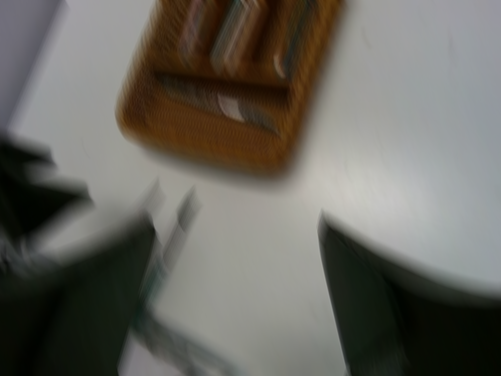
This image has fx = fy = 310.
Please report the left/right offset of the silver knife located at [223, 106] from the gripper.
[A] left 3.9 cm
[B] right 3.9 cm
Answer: [A]
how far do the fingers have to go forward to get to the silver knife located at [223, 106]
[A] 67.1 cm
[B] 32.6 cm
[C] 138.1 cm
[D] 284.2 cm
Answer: [B]
